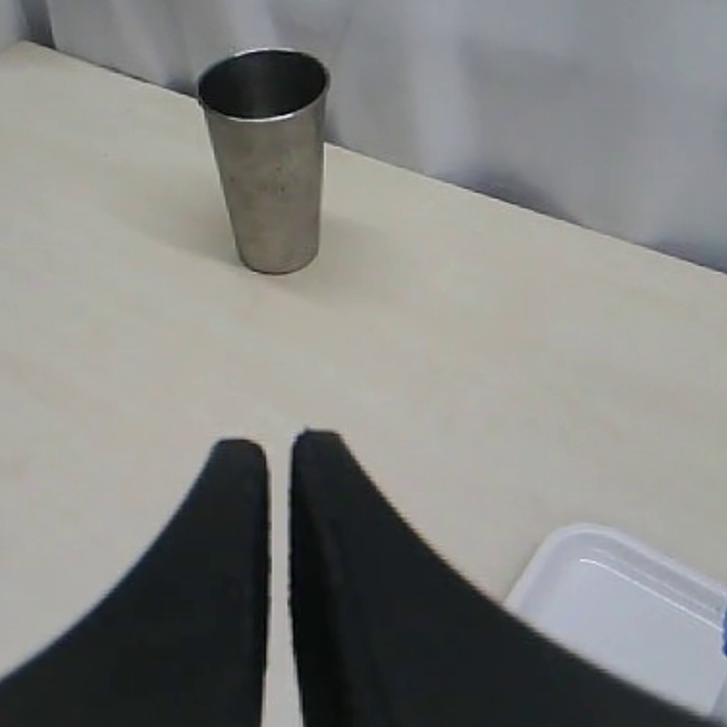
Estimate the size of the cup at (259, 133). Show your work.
True size ~ 16.0 cm
Edges: (252, 268), (265, 48)
Size in pixels = sqrt((265 - 252)**2 + (268 - 48)**2) = 220 px
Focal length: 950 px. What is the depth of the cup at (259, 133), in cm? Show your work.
Distance = focal length * true size / size in pixels = 950 * 16.0 / 220 = 69.1 cm
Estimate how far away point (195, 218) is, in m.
0.774
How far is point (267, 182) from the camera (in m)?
0.651
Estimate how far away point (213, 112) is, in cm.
63.1
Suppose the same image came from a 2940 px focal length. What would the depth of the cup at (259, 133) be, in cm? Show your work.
Distance = focal length * true size / size in pixels = 2940 * 16.0 / 220 = 213.8 cm
